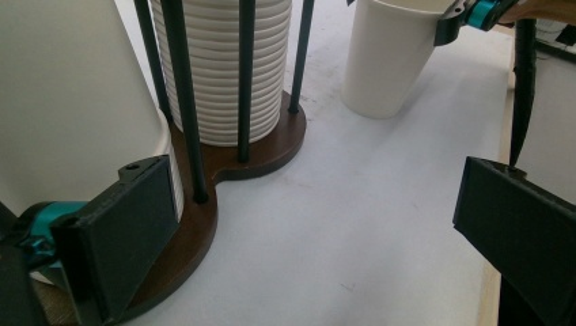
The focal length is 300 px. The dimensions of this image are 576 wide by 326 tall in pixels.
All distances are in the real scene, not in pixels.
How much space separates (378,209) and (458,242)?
0.05 m

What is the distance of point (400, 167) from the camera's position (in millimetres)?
215

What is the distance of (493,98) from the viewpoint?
1.003ft

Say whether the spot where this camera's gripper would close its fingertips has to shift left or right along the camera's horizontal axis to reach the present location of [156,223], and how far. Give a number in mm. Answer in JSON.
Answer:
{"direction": "left", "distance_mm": 47}

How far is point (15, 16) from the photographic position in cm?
6.4

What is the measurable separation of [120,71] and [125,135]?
21mm

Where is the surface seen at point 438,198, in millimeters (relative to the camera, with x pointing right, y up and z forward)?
(101, -24, 197)

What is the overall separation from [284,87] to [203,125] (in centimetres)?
11.3

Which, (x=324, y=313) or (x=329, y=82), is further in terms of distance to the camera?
(x=329, y=82)

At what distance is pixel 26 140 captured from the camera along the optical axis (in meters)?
0.08

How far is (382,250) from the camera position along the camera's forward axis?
0.541 feet

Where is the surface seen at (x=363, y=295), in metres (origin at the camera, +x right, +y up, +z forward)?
(0.037, -0.066, 0.146)

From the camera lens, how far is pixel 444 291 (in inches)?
6.02

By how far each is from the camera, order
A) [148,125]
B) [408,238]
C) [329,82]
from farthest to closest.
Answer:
[329,82], [408,238], [148,125]

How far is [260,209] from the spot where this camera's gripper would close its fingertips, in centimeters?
6.9

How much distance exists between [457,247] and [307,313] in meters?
0.10

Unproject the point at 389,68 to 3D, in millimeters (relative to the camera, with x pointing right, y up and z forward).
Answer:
(75, 70, 217)

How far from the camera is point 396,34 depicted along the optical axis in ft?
0.65

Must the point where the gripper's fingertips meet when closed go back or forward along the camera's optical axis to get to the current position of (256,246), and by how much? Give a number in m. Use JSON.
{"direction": "forward", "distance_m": 0.044}

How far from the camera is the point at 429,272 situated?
0.16 metres

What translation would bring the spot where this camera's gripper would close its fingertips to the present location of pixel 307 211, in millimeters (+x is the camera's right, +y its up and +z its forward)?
(2, -22, 64)

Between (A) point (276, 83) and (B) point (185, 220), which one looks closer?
(B) point (185, 220)

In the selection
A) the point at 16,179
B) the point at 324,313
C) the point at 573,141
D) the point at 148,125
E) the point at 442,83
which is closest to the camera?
the point at 16,179

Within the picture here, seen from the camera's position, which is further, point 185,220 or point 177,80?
point 185,220

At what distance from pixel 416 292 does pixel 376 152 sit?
0.339ft

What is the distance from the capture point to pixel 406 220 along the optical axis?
0.18 meters

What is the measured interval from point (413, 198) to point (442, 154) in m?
0.06
